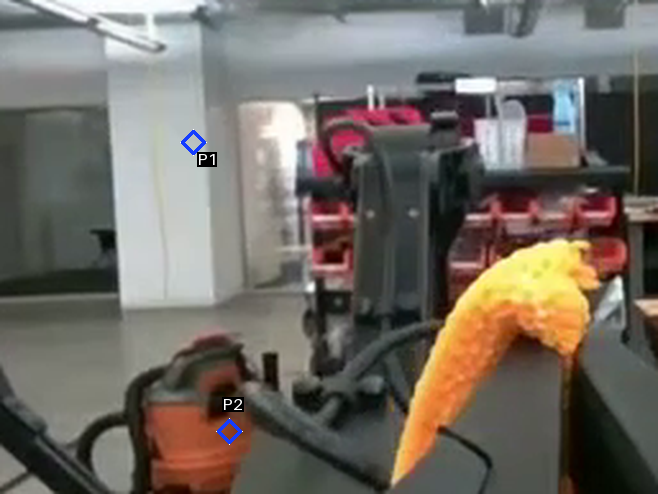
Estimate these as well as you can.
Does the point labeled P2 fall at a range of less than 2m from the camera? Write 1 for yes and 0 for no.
0

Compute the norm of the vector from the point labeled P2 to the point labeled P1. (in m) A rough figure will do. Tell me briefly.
Best guess: 2.6m.

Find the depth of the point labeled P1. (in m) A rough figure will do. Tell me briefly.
Around 5.4m.

